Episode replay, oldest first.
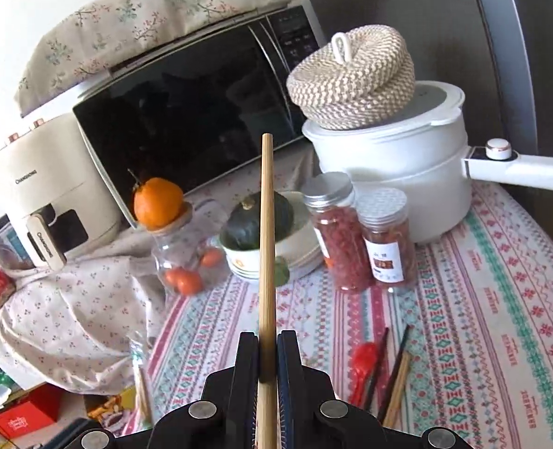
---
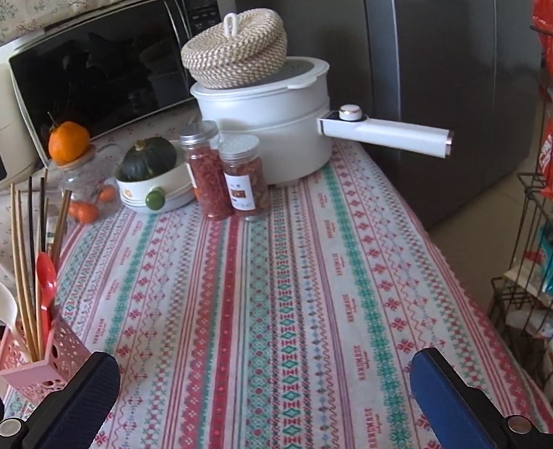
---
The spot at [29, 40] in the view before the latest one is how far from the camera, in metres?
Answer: The distance from the camera to the spot at [29, 40] in the view before the latest one is 0.646 meters.
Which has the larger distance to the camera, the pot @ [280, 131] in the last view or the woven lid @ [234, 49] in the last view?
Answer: Between the woven lid @ [234, 49] in the last view and the pot @ [280, 131] in the last view, the one that lies farther from the camera is the pot.
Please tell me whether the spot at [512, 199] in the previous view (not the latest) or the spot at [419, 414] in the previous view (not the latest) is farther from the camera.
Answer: Checking the spot at [512, 199] in the previous view (not the latest) against the spot at [419, 414] in the previous view (not the latest), the farther from the camera turns out to be the spot at [512, 199] in the previous view (not the latest).
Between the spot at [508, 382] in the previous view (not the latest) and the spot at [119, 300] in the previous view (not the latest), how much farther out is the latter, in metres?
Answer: The camera's distance to the spot at [119, 300] in the previous view (not the latest) is greater than its distance to the spot at [508, 382] in the previous view (not the latest) by 0.381 meters.
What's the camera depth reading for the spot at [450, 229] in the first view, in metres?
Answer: Measured from the camera, the spot at [450, 229] in the first view is 0.457 meters away.
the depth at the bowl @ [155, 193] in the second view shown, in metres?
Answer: The distance from the camera to the bowl @ [155, 193] in the second view shown is 0.495 meters.
